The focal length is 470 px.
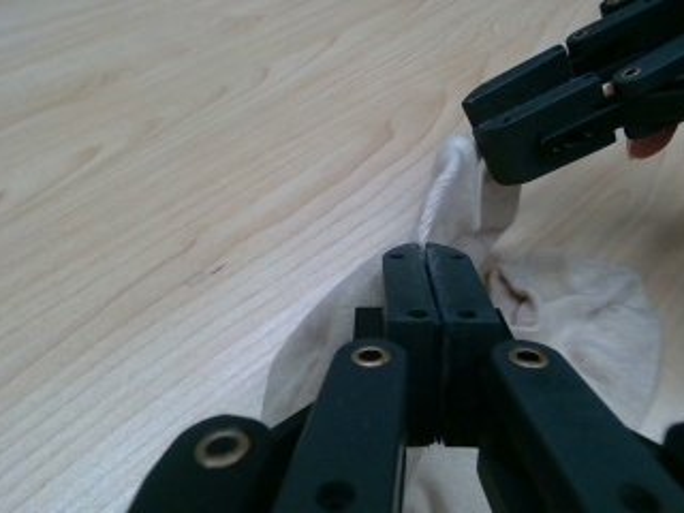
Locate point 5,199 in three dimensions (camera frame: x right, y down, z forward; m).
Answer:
(-0.164, -0.028, 0.238)

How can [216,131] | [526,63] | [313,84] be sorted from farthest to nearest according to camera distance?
[313,84]
[216,131]
[526,63]

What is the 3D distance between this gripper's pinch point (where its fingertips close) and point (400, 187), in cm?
13.8

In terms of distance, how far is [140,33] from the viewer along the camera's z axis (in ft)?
1.119

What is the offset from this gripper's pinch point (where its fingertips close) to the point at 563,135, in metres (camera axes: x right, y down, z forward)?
(0.052, -0.046, 0.029)

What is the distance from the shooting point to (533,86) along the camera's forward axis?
0.165 meters

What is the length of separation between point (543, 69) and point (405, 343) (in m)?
0.133

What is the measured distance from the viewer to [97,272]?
0.210 meters

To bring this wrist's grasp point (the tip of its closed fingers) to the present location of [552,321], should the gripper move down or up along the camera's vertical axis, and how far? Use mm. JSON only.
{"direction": "down", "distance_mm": 20}

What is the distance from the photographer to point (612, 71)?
160mm

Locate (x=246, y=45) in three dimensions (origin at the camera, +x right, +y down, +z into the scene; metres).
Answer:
(-0.066, -0.149, 0.332)

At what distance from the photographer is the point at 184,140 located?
0.876 ft

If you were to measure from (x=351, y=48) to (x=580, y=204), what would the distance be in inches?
7.66

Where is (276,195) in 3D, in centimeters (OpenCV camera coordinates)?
(-3.3, -3.1, 23.9)

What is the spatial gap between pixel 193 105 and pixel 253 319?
15.8cm

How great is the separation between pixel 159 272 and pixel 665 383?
216 mm

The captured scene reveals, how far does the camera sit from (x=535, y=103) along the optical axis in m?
0.143

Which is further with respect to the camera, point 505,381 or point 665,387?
point 665,387

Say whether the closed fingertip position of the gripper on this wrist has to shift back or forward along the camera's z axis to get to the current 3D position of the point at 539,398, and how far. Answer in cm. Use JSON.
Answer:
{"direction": "back", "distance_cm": 5.3}

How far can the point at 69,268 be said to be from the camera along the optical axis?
0.212 metres

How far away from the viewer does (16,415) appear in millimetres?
171

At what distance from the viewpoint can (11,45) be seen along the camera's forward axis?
327 millimetres

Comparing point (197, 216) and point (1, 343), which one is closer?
point (1, 343)

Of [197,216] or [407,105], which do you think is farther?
[407,105]

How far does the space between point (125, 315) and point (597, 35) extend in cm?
21.2

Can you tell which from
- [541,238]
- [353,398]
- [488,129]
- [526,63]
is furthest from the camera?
[541,238]

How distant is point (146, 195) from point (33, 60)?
6.37 inches
